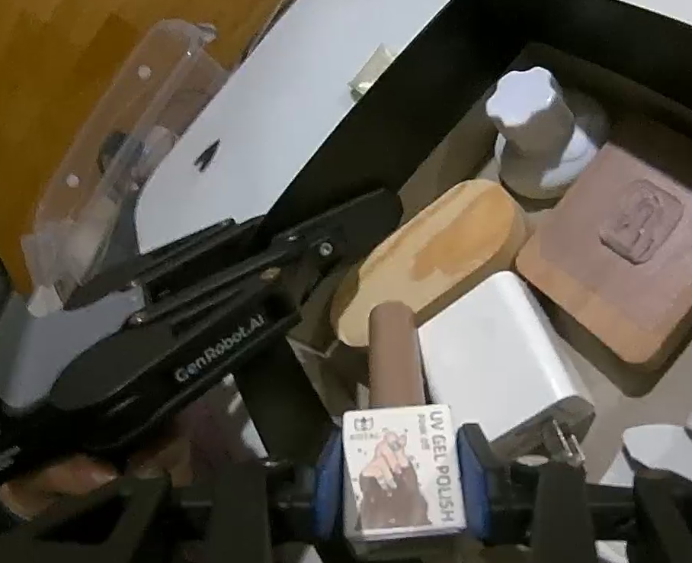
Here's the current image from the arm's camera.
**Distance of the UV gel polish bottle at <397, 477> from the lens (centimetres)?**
11.7

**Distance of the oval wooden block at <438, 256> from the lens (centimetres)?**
20.2

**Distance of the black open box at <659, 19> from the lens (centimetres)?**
12.6

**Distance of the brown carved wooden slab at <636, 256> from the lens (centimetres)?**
15.9

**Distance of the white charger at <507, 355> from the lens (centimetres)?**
16.5

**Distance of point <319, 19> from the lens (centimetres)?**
40.0

